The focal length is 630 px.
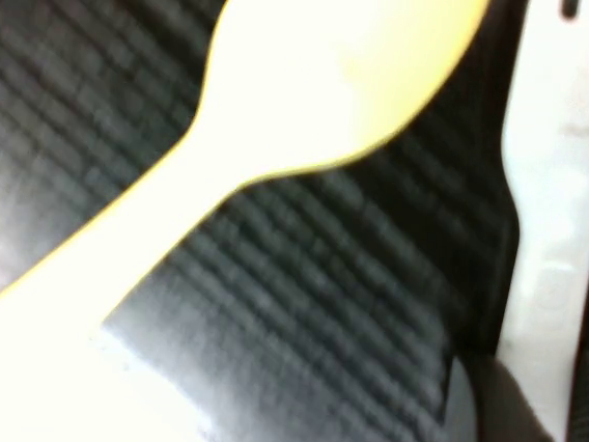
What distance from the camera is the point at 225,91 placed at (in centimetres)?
11.5

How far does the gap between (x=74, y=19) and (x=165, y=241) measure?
4.5cm

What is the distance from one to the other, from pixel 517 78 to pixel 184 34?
0.202 ft

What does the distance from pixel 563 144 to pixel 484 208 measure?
0.02m

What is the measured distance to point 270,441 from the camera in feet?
0.46

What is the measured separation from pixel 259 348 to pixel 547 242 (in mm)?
62

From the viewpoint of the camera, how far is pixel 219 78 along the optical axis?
11.5cm

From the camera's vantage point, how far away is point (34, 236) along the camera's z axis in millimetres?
128

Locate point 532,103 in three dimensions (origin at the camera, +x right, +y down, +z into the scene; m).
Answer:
(0.043, -0.021, 0.116)

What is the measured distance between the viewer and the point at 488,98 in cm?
11.9

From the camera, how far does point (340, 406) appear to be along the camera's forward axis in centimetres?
13.8

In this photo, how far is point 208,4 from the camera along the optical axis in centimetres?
11.6

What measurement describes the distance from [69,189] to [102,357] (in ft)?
0.12

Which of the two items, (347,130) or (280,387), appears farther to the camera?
(280,387)

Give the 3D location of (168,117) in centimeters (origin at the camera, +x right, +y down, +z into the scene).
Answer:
(-2.4, -2.0, 12.2)

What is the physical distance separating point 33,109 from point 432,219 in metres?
0.08

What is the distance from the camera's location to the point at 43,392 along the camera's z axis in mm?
134

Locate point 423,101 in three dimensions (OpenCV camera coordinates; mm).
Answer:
(22, -21, 111)

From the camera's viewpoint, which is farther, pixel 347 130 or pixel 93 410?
pixel 93 410

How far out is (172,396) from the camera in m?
0.14
